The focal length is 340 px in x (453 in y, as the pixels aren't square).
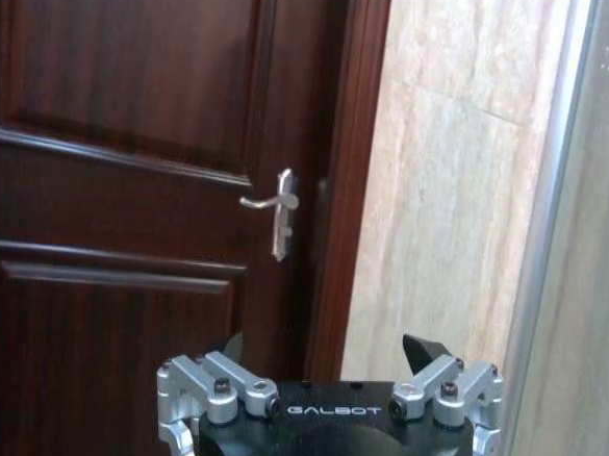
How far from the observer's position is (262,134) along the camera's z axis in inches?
26.23

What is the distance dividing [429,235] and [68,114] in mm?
691

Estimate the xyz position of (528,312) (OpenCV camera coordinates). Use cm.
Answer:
(53.4, 15.2, 79.3)

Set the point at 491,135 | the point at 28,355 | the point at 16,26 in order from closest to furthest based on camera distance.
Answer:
the point at 16,26, the point at 28,355, the point at 491,135

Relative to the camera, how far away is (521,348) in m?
0.799

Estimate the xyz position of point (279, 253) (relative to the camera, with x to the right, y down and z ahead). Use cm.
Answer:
(-5.1, 4.0, 70.4)

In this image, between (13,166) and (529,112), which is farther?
(529,112)

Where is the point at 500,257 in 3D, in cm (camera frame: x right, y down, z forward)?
(45.8, 5.2, 78.1)

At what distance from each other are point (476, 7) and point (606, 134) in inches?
13.69

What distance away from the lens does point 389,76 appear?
63.8 centimetres

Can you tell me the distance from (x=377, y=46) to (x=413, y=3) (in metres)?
0.113

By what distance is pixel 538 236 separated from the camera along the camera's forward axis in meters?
0.786

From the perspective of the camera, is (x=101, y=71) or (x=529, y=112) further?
(x=529, y=112)

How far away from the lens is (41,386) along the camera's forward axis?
1.979ft

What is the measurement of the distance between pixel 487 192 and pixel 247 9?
582 mm

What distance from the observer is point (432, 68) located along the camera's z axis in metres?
0.667

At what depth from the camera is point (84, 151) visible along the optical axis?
57.8 cm

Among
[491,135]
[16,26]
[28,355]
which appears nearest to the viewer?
[16,26]

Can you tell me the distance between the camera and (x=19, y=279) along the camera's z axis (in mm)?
572

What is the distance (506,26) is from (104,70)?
0.792 meters

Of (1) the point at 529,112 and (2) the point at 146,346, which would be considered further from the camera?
(1) the point at 529,112

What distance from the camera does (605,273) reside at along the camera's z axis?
2.229 feet

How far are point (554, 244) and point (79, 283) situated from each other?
99.4 cm
